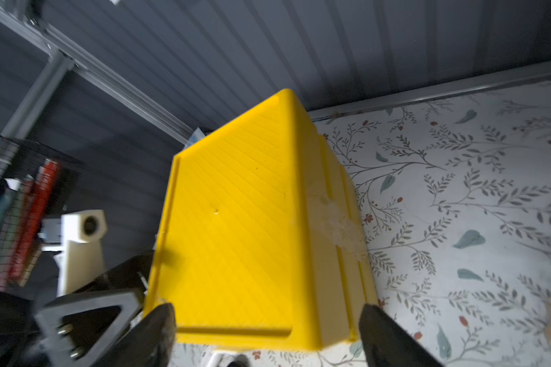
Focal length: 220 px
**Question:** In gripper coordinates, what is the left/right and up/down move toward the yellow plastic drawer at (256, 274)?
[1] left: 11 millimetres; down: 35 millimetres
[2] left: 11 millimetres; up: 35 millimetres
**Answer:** [1] left: 11 millimetres; down: 35 millimetres

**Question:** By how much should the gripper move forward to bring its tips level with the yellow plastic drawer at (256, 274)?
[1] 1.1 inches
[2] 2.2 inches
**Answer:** [2] 2.2 inches

